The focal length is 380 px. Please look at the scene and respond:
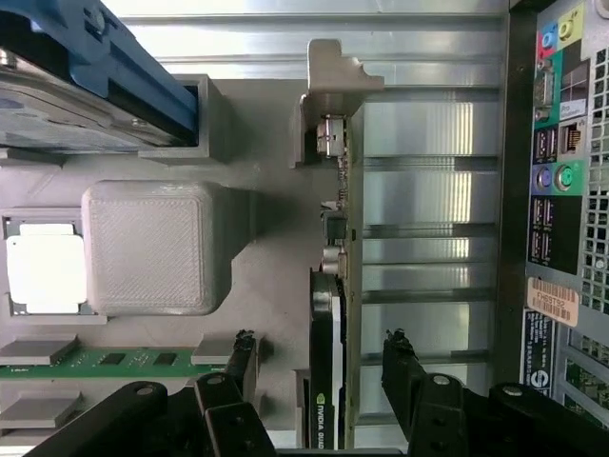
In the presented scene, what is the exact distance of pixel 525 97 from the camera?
19.8 centimetres

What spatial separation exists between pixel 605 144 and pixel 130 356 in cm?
25.5

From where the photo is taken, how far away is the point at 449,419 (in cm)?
8.3

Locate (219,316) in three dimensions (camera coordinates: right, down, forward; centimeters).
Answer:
(-5.0, 5.0, 22.2)

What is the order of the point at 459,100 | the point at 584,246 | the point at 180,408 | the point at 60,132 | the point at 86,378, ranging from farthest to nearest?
1. the point at 459,100
2. the point at 86,378
3. the point at 584,246
4. the point at 60,132
5. the point at 180,408

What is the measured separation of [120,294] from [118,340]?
17.0cm

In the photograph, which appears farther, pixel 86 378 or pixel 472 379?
pixel 472 379

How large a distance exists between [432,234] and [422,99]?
0.259 ft

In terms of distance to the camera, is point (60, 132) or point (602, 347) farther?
point (602, 347)

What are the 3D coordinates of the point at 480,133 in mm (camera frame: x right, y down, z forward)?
(103, -58, 217)

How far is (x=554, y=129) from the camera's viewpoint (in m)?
0.18

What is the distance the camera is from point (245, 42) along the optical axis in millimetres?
212

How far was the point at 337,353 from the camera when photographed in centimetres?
14.5

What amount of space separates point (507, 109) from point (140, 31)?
20.8 centimetres

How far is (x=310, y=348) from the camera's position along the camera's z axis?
14.7cm

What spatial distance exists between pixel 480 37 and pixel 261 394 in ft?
0.80

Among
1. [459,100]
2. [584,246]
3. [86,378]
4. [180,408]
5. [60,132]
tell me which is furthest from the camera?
[459,100]

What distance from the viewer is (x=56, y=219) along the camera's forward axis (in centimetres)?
20.2

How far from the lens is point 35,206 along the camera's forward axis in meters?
0.21

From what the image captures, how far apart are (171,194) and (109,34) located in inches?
2.01

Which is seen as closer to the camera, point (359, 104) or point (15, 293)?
point (359, 104)

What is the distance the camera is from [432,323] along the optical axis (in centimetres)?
23.0

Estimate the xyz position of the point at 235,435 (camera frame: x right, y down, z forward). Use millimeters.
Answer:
(-14, 42, 76)
